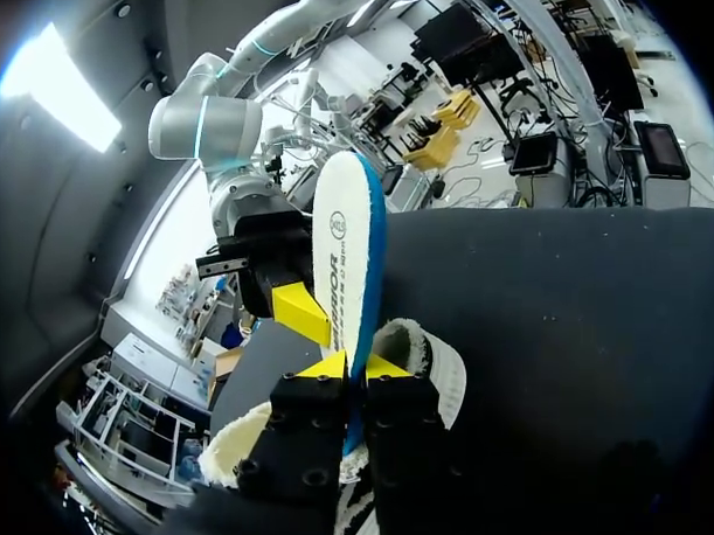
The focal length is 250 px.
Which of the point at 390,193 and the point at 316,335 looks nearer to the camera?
the point at 316,335

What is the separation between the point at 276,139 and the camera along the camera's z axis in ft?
3.887

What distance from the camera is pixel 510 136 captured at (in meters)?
1.215

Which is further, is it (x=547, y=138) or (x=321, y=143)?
(x=321, y=143)

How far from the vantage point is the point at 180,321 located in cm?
390.0

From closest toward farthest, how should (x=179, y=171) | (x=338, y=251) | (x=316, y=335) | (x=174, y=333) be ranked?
(x=338, y=251) → (x=316, y=335) → (x=179, y=171) → (x=174, y=333)

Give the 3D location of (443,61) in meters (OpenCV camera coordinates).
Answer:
(0.490, -1.162, 0.966)

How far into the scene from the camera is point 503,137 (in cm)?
151.7

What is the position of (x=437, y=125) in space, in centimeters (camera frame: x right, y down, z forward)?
(77.4, -135.7, 199.7)

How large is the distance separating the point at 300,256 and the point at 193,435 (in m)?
3.689

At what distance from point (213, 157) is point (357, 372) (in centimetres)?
29.2

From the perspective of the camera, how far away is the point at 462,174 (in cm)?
169.7

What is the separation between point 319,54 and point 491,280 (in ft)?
21.571

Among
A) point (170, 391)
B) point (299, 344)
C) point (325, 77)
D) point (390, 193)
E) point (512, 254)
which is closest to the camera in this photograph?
point (512, 254)

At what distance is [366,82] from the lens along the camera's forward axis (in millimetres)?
4796

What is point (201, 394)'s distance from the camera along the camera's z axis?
2.947 meters

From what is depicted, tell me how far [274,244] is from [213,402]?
136.8 cm

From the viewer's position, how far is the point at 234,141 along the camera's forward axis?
0.244 metres

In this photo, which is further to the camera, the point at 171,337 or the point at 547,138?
the point at 171,337

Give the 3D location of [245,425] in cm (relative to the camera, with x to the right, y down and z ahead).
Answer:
(-6.2, 8.9, 10.7)

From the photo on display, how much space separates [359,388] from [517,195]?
1.428m

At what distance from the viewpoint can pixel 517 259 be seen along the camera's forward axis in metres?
0.167

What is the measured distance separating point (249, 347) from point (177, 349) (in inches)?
172.97
